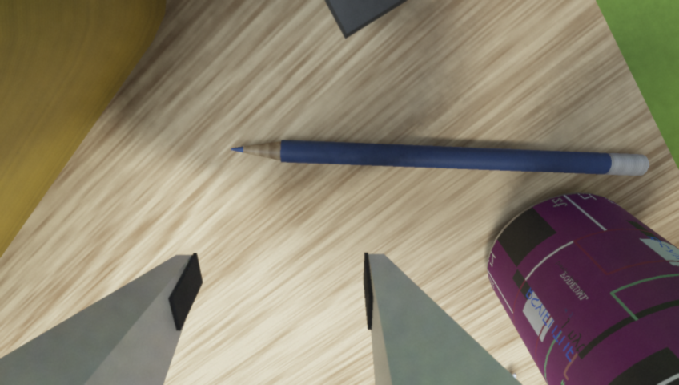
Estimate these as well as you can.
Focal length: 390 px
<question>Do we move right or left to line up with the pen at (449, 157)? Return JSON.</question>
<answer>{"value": "right"}</answer>
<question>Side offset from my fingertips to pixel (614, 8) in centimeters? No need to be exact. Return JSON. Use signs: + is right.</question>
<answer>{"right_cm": 9}</answer>
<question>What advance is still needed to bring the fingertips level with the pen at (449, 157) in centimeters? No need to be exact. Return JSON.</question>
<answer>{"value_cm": 3}</answer>
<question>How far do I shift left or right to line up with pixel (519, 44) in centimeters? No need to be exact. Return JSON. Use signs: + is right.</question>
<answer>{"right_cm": 7}</answer>
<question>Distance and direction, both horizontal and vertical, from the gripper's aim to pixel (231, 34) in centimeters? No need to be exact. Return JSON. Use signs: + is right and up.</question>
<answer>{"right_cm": -2, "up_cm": 5}</answer>
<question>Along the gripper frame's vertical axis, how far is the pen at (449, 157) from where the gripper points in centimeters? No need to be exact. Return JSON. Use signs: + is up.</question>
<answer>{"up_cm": 2}</answer>
